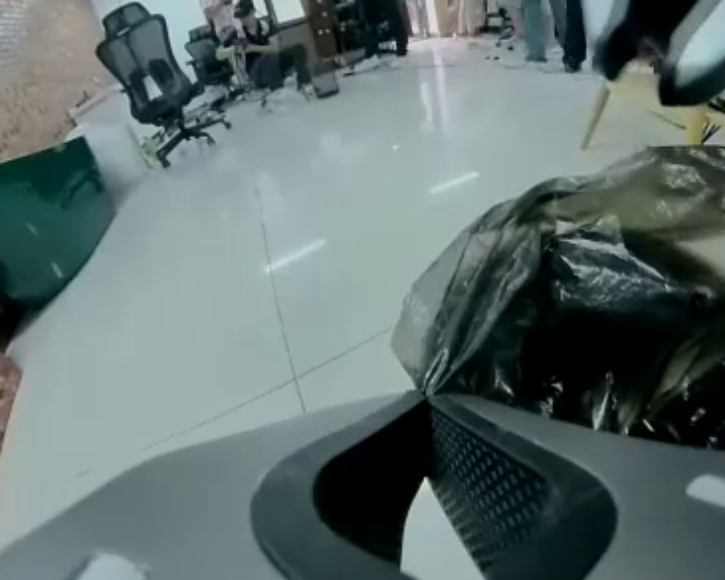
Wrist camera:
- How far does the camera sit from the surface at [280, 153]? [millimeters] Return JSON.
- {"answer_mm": 1411}
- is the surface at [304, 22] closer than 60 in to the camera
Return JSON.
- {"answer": false}
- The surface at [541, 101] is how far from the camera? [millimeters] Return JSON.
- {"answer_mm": 1112}
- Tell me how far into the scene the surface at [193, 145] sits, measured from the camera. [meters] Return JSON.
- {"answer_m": 2.295}
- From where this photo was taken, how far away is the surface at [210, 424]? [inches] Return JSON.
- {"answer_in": 21.0}
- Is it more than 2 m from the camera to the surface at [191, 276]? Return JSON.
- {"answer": false}
